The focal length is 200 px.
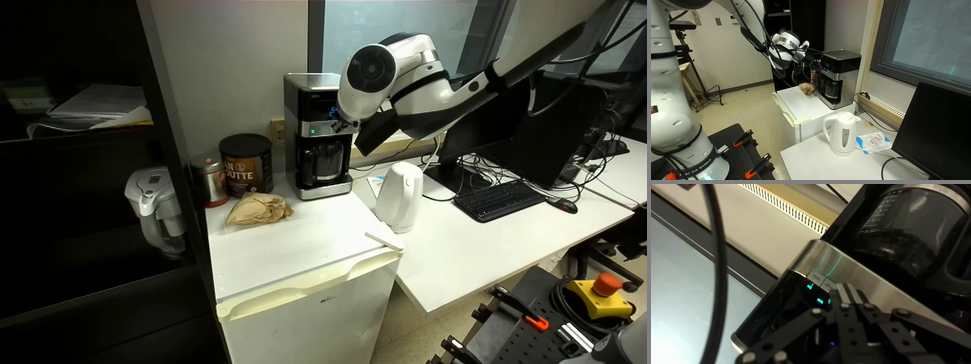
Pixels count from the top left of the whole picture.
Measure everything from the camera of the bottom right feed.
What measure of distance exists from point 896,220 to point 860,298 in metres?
0.12

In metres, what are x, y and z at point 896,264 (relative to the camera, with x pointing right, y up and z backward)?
(0.087, 0.010, -0.204)

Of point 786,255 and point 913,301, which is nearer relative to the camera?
point 913,301

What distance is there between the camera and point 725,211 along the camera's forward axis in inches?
26.35

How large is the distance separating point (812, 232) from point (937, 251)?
45.8cm

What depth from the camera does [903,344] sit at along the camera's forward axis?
0.287ft

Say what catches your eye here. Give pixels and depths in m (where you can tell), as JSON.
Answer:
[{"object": "grey button", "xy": [828, 284], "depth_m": 0.194}, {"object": "smooth metal band", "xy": [876, 289]}]

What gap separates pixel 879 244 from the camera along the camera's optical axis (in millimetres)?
214

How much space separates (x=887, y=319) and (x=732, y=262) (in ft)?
1.89

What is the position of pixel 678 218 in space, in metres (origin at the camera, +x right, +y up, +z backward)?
(-0.439, 0.183, -0.657)

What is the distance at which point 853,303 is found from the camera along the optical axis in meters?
0.14

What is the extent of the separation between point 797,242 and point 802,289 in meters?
0.44

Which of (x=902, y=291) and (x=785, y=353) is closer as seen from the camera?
(x=785, y=353)

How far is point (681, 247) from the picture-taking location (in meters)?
0.73

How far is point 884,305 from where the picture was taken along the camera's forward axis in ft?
0.62

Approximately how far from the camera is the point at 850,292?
0.501ft

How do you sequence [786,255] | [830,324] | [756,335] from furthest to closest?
[786,255] > [756,335] > [830,324]

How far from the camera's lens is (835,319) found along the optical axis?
0.398ft
